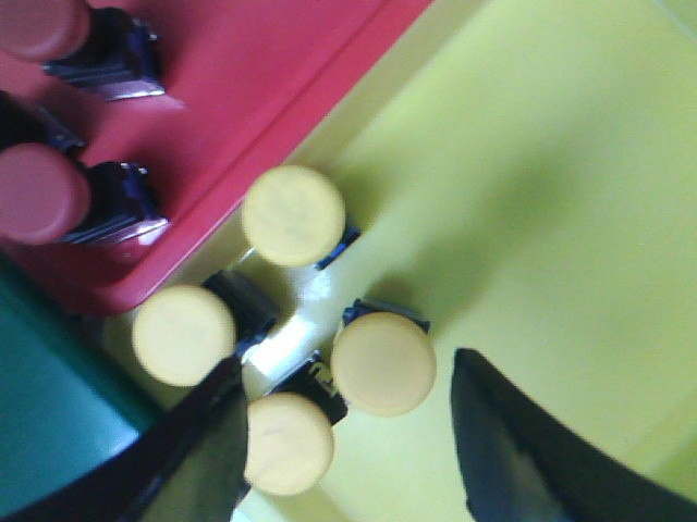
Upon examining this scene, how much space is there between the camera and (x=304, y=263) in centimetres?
19.8

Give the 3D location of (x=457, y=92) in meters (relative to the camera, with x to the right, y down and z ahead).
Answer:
(0.055, -0.077, 0.265)

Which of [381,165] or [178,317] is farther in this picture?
[381,165]

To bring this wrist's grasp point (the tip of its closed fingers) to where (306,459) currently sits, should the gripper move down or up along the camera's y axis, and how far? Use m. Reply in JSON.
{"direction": "down", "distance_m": 0.046}

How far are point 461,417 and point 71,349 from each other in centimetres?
17.1

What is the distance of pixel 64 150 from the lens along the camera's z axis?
26.2 centimetres

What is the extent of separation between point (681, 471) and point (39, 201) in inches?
11.88

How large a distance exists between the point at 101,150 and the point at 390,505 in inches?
9.14

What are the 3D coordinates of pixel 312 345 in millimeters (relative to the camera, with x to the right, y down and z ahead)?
(-17, 49, 272)

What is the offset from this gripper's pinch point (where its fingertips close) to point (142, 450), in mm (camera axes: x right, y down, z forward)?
(-32, -3, -39)

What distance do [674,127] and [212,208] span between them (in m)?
0.22

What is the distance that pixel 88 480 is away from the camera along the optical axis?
2.79 inches

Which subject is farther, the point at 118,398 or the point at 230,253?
the point at 230,253

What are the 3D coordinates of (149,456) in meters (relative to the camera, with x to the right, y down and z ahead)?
(-0.027, 0.029, 0.076)

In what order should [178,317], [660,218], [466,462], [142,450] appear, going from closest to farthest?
[142,450] → [466,462] → [178,317] → [660,218]

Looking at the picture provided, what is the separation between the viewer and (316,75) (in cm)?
26.7

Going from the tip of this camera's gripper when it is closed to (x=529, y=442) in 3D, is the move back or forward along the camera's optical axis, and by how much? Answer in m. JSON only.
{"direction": "back", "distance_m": 0.039}

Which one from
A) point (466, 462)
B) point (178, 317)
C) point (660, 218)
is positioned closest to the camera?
point (466, 462)

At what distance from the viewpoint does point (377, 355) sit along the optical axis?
19.4cm

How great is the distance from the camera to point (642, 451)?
26.0 centimetres

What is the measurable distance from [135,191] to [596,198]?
217mm

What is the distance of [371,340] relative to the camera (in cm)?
19.4

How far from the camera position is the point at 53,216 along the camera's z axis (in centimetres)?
20.0

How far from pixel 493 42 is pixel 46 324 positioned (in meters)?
0.24

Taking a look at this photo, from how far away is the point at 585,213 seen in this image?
260mm

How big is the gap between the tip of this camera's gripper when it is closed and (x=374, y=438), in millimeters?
166

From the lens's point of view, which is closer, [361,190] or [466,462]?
[466,462]
